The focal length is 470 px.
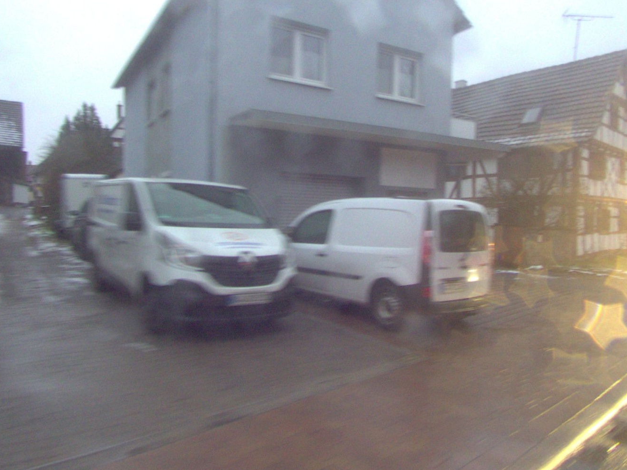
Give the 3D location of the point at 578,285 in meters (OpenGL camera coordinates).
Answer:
(6.65, -1.24, -12.30)

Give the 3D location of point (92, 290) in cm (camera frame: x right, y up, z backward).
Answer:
(-387, -94, -799)

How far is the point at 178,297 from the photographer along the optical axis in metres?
5.13

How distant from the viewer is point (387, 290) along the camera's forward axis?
6.46 m

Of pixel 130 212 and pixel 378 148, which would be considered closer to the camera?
pixel 130 212

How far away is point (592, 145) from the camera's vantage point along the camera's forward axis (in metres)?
19.8

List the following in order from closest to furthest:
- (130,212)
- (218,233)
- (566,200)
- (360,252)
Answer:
(218,233), (130,212), (360,252), (566,200)

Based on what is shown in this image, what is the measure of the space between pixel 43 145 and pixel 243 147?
20.1m

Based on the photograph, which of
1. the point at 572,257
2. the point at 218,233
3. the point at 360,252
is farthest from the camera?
the point at 572,257

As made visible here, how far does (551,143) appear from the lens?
63.6 ft

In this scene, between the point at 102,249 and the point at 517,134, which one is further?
the point at 517,134

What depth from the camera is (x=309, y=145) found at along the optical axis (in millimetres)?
10489

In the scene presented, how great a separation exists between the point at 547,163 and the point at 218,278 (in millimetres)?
16033

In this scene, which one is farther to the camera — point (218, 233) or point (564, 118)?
point (564, 118)

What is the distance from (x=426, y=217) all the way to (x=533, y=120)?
694 inches

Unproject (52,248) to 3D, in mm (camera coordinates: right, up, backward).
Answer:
(-8095, -423, -14077)

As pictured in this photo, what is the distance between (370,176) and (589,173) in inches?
493

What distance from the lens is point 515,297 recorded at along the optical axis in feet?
31.4

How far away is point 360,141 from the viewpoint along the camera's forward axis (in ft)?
37.0

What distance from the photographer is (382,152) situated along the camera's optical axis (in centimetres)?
1159

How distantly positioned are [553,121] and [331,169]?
13.9 m

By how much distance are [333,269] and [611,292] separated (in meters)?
8.06

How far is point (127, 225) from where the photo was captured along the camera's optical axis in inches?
226
